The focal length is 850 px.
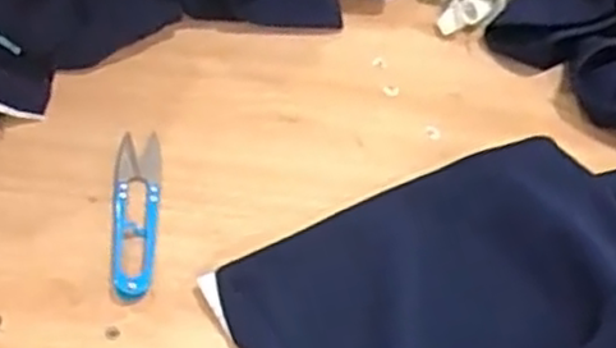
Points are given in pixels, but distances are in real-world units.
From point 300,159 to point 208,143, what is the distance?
0.06 metres

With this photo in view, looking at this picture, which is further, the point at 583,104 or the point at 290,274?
the point at 583,104

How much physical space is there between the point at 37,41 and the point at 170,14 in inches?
4.14

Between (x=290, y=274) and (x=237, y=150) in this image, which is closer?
(x=290, y=274)

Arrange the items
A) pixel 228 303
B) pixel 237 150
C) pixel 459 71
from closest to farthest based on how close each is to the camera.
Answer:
pixel 228 303, pixel 237 150, pixel 459 71

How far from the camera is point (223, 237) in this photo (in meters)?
0.54

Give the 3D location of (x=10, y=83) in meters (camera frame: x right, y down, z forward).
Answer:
(-0.195, -0.059, 0.547)

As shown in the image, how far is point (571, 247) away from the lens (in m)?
0.56

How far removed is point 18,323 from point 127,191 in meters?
0.11

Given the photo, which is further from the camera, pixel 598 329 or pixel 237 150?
pixel 237 150

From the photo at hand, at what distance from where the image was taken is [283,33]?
0.65 m

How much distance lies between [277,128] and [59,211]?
16.3 cm

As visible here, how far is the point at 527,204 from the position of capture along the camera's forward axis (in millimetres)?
570

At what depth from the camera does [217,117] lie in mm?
592

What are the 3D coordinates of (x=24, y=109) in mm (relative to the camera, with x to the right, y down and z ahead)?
(-187, -43, 552)

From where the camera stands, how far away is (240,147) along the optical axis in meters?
0.58

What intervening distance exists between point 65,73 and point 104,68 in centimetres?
2.8

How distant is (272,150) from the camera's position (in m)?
0.59

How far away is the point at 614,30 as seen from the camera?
2.215 ft

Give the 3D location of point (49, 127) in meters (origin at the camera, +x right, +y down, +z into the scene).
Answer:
(-0.172, -0.031, 0.556)

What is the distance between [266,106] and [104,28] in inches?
4.97

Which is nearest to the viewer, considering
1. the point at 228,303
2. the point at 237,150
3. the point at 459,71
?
the point at 228,303

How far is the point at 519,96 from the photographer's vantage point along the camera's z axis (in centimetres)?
64.7
